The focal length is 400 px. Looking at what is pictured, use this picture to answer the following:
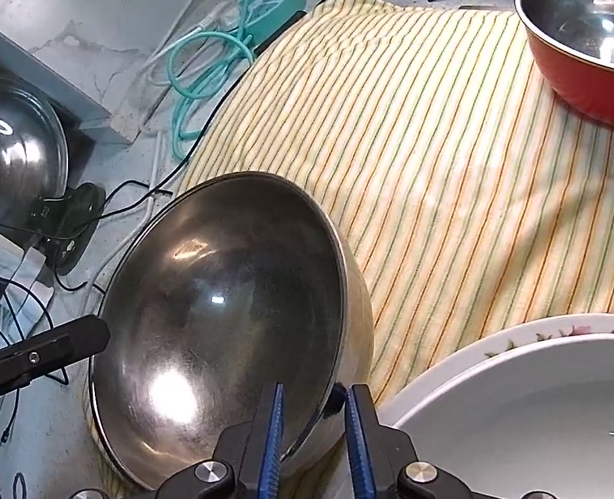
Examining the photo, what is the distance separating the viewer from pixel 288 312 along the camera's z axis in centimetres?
17.7

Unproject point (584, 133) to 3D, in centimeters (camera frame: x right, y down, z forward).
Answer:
(14.6, -6.6, 17.3)

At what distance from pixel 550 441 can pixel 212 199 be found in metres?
0.181

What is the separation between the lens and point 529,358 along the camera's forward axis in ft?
0.353

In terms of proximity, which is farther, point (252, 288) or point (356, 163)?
point (356, 163)

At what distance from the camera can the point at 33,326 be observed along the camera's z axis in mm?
444

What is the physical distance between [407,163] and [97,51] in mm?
450

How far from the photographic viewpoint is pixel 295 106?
296 mm

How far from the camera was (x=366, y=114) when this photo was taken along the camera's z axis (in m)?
0.255

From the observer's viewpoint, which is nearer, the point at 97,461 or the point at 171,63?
the point at 97,461

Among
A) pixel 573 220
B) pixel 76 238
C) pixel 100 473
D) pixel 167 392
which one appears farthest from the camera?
pixel 76 238

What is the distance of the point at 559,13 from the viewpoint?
173 mm

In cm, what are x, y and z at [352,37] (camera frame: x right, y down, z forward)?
(3.7, -17.9, 30.6)

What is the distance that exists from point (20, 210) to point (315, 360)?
22.01 inches

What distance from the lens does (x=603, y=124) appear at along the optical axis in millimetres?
169

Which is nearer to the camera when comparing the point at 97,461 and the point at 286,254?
the point at 286,254

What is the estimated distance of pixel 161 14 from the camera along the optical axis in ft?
1.597

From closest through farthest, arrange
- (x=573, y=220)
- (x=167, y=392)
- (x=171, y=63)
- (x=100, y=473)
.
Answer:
(x=573, y=220), (x=167, y=392), (x=100, y=473), (x=171, y=63)

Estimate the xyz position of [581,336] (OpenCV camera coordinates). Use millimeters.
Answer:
(84, 24, 101)

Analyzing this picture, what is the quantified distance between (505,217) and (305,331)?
0.109m

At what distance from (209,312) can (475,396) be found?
137mm

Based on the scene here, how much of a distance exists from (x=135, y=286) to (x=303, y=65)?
8.88 inches

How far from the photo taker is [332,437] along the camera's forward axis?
0.130m
